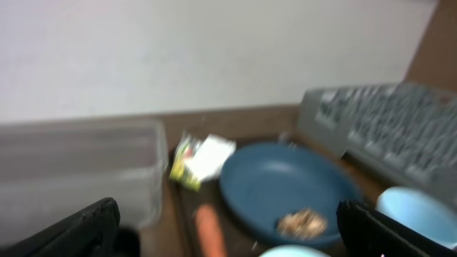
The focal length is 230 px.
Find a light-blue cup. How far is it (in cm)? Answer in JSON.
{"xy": [405, 204], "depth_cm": 28.6}
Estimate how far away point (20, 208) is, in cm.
23.5
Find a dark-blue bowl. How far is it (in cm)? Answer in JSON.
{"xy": [280, 179], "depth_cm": 41.5}
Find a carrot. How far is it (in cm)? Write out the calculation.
Location: (211, 243)
Edge pixels: (198, 234), (220, 229)
Span in the image = √((220 - 198)² + (234 - 229)²) = 23 px
Actual span ≈ 2.8 cm
Distance from the camera = focal length · actual span / span in the image = 230 · 2.8 / 23 = 28.0 cm
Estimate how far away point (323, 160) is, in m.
0.400
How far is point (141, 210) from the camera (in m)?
0.289
